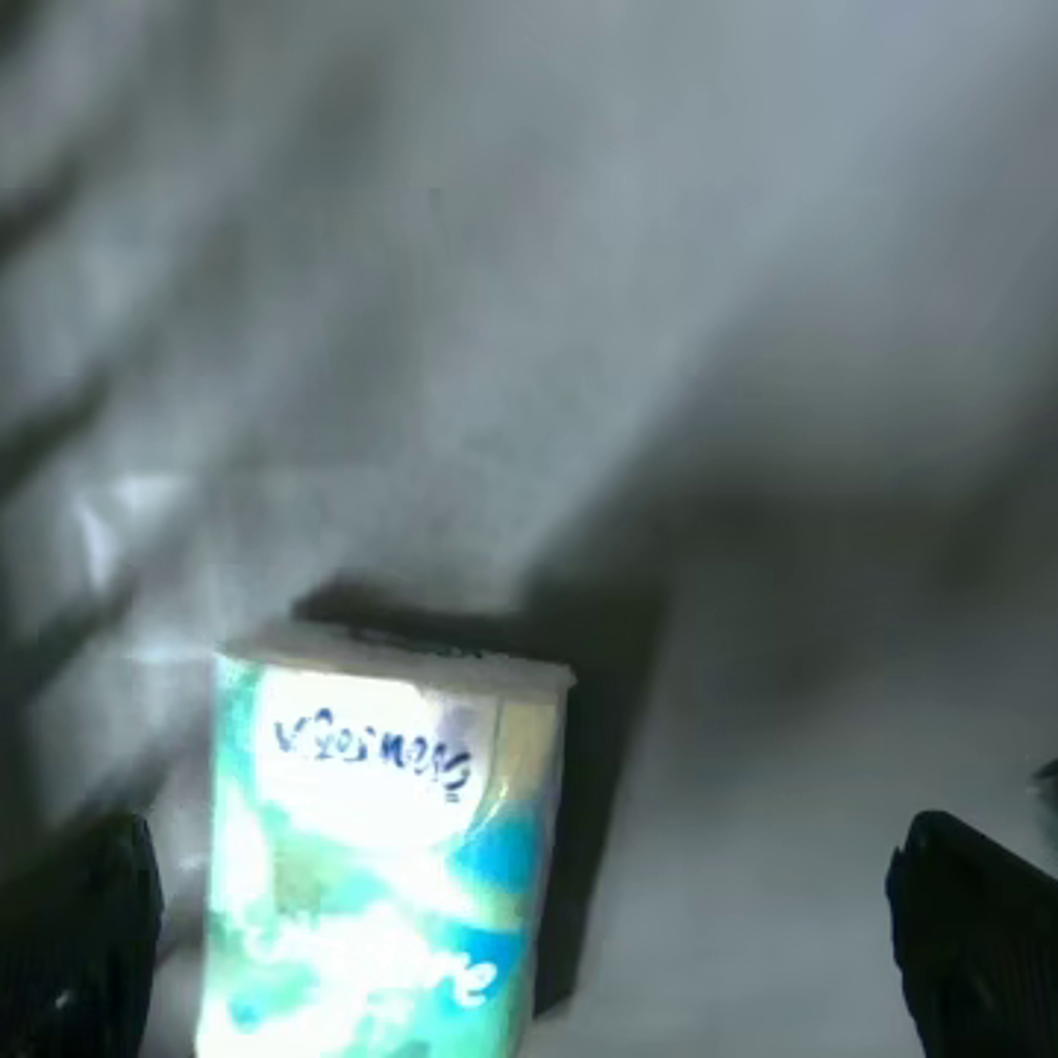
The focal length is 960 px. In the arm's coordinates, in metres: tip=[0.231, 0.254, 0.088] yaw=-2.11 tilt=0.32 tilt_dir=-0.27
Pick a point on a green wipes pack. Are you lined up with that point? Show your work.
Green wipes pack: pixel (386, 739)
Where the gripper would land: (536, 715)
Offset right in the picture ≈ -0.023 m
Offset up in the picture ≈ -0.003 m
Picture right, in the arm's axes = (cos(yaw), sin(yaw)) = (cos(-2.11), sin(-2.11)) = (-0.513, -0.858)
Picture up, in the arm's axes = (-sin(yaw), cos(yaw)) = (0.858, -0.513)
Move = offset right · picture right + offset up · picture up = -0.023 · (-0.513, -0.858) + (-0.003) · (0.858, -0.513) = (0.009, 0.021) m
New position = tip + move = (0.231, 0.254) + (0.009, 0.021) = (0.240, 0.275) m
Length of the move = √(0.009² + 0.021²) = 0.023 m
Lined up (within 0.02 m)? 0.023 ≥ 0.02, so no
